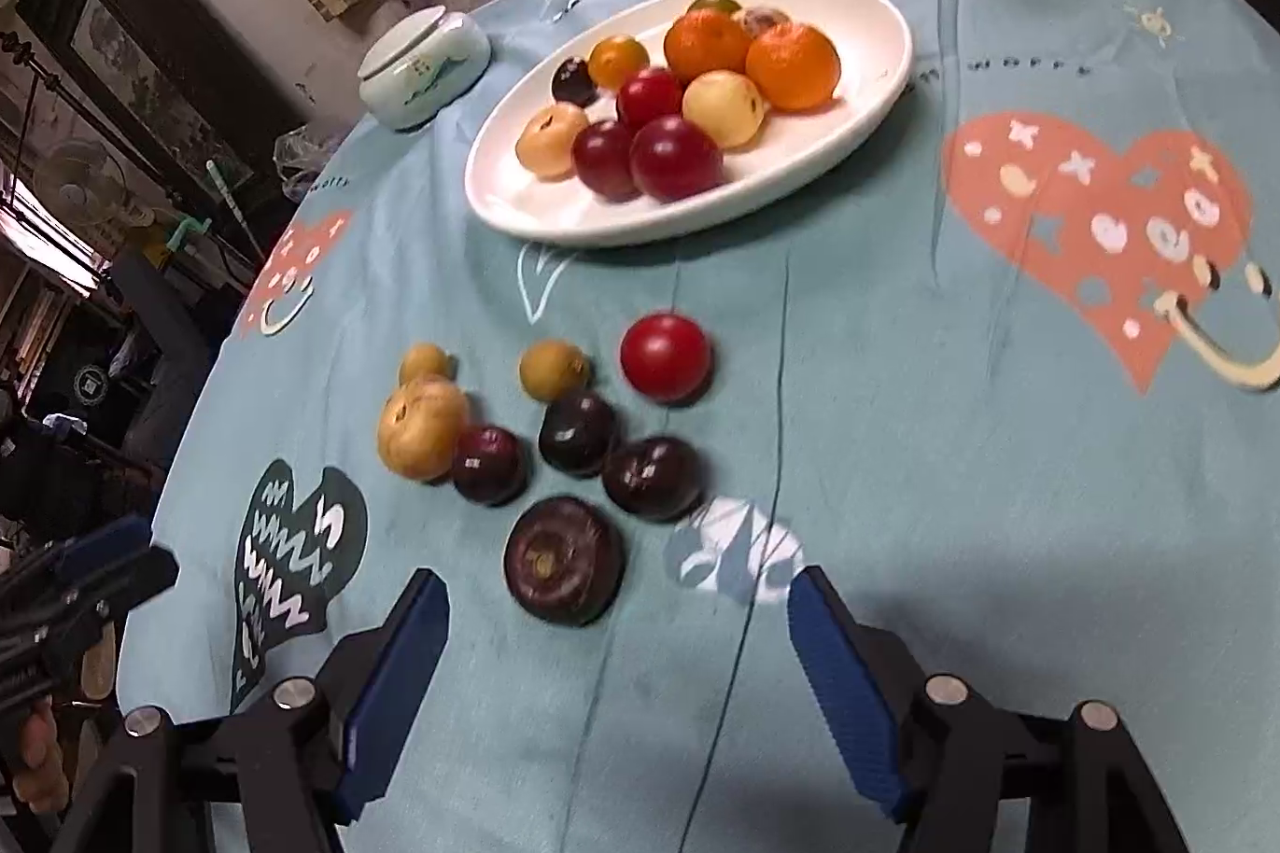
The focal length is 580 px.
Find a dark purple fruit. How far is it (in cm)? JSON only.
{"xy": [566, 559], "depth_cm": 17.7}
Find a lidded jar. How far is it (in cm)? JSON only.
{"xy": [422, 70], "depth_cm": 41.4}
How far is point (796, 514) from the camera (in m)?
0.17
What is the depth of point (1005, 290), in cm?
16.2
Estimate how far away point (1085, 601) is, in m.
0.11
